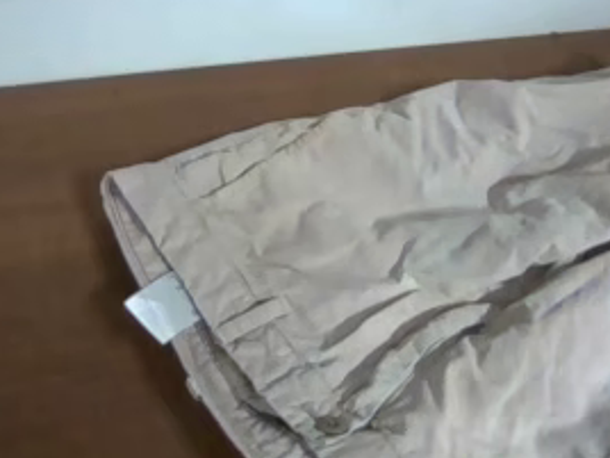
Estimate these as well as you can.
### The point at column 381, row 420 or the point at column 495, row 304: which one is nearer the camera?
[A] the point at column 495, row 304 [B] the point at column 381, row 420
B

### The point at column 19, row 374 or the point at column 583, row 247: which one is nearer the camera?
[A] the point at column 583, row 247 [B] the point at column 19, row 374
B

### Give the depth of the point at column 363, row 306 relative to the camera.
[A] 49 centimetres [B] 102 centimetres [C] 209 centimetres [D] 430 centimetres
A

### Is it more than 30 centimetres from the camera to the point at column 219, row 436?
[A] No [B] Yes
B

### Can you tell how far the point at column 178, row 235 is from the camera?
[A] 98 centimetres [B] 195 centimetres [C] 25 centimetres [D] 49 centimetres
D

